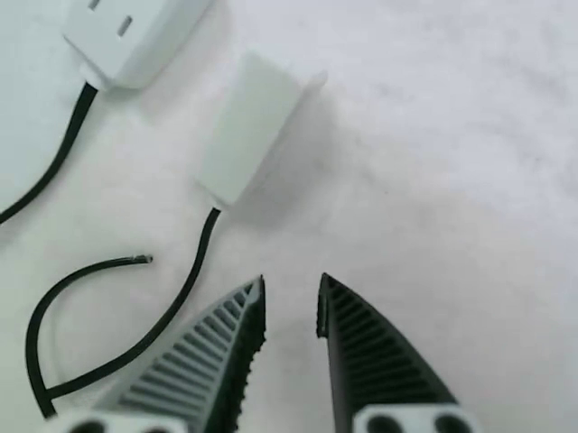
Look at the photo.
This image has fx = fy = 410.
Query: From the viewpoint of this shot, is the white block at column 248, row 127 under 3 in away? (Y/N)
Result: N
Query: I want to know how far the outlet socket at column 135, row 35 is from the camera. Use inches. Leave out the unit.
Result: 5.4
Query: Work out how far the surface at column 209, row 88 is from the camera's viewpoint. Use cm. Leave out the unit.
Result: 14.5
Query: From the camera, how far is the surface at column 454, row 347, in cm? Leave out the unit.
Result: 15.6
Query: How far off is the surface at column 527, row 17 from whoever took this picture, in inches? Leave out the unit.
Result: 4.9
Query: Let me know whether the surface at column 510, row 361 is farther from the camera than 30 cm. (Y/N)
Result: N
